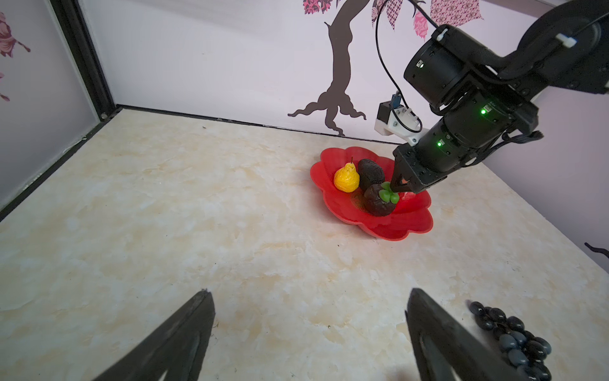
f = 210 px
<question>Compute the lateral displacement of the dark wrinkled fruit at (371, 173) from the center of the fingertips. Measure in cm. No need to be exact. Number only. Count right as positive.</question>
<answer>14</answer>
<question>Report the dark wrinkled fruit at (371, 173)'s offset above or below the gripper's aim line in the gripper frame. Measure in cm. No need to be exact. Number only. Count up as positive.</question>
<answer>-10</answer>
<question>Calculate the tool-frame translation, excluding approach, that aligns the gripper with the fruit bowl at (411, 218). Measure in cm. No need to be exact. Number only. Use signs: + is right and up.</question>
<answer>[21, -16]</answer>
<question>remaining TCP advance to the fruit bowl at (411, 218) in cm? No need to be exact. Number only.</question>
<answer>28</answer>
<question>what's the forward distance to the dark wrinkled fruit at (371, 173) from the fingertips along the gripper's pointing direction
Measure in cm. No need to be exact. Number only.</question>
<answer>35</answer>
